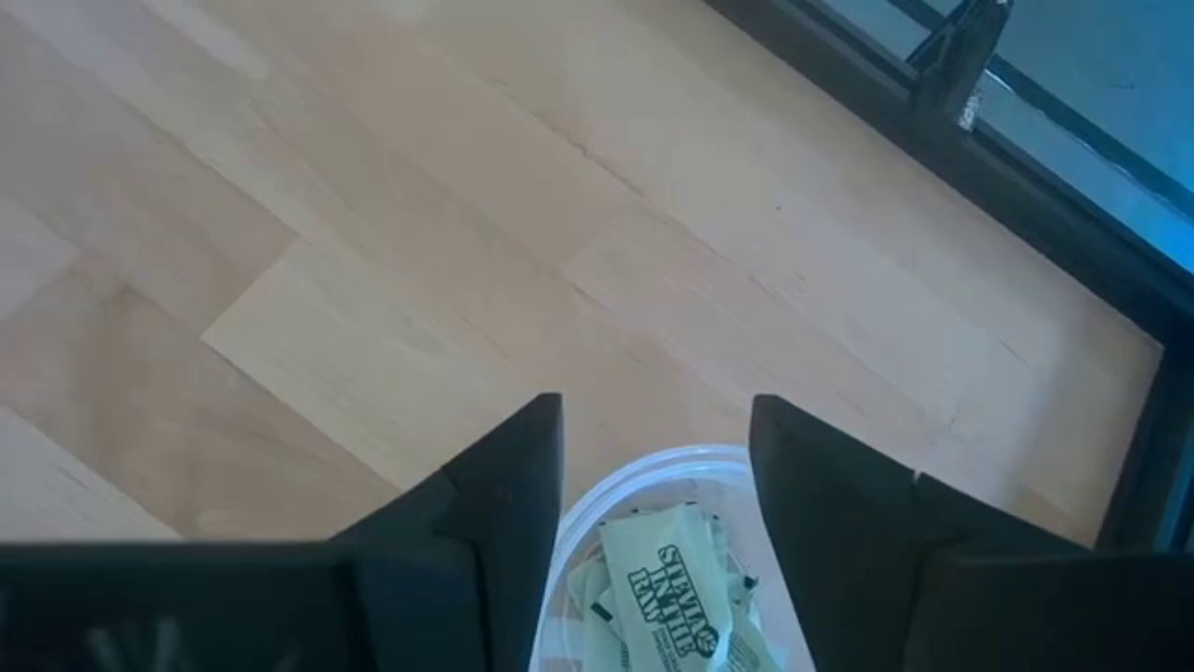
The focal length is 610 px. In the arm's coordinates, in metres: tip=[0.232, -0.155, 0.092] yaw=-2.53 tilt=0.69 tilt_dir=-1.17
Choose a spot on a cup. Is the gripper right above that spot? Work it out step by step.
Cup: pixel (583, 519)
Spot straight below the gripper: (601, 471)
Gap right in the picture ≈ -0.004 m
Gap up in the picture ≈ -0.012 m
Picture right, in the arm's axes = (cos(yaw), sin(yaw)) = (cos(-2.53), sin(-2.53)) = (-0.819, -0.574)
Picture up, in the arm's axes = (-sin(yaw), cos(yaw)) = (0.574, -0.819)
Move = gap right × picture right + gap up × picture up = -0.004 × (-0.819, -0.574) + (-0.012) × (0.574, -0.819) = (-0.004, 0.012) m
Target = tip + move = (0.232, -0.155) + (-0.004, 0.012) = (0.228, -0.143) m
Length of the move = √((-0.004)² + 0.012²) = 0.013 m
Lined up (within 0.02 m)? 0.013 < 0.02, so yes
